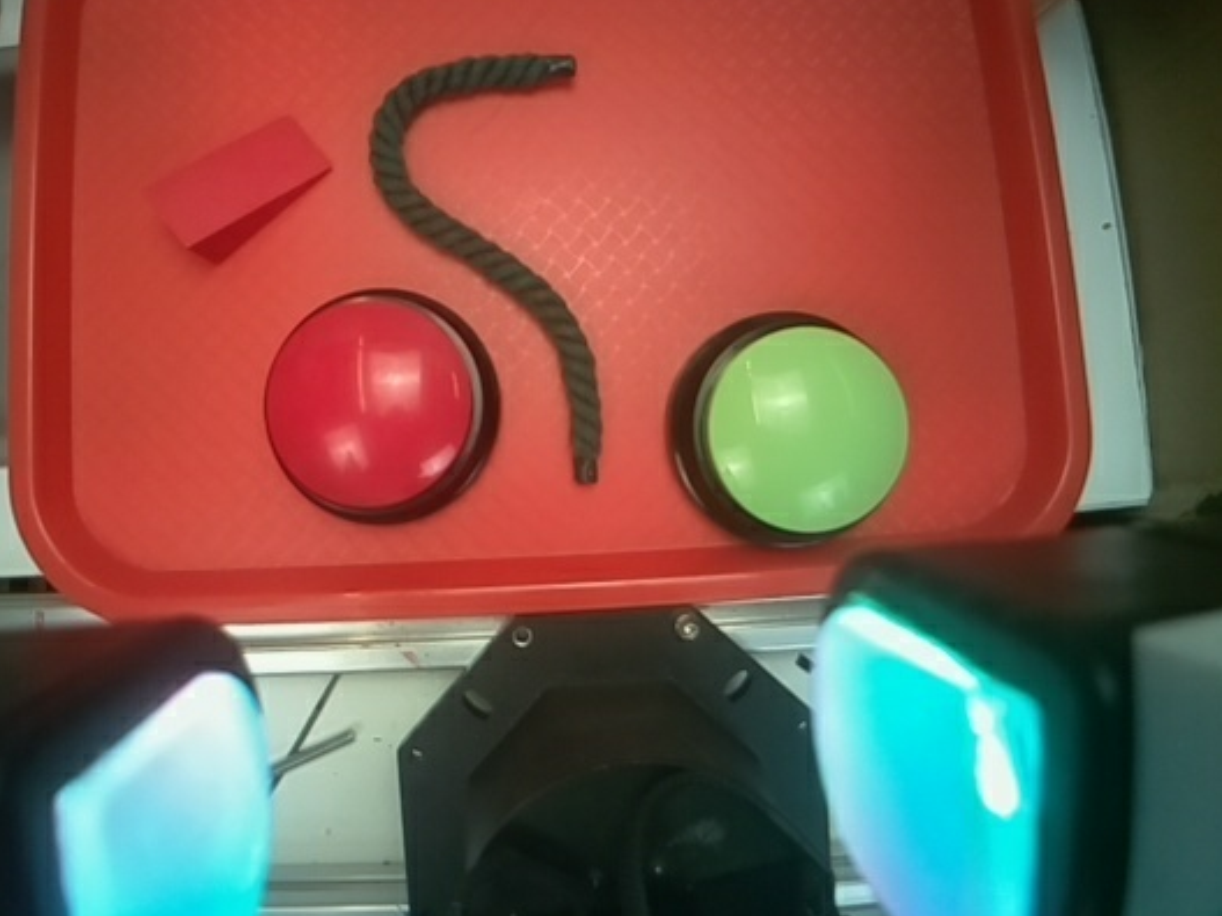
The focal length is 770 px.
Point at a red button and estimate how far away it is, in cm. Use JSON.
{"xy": [374, 406], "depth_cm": 26.4}
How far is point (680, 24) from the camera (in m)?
0.308
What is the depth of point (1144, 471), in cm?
30.4
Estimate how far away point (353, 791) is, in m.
0.282
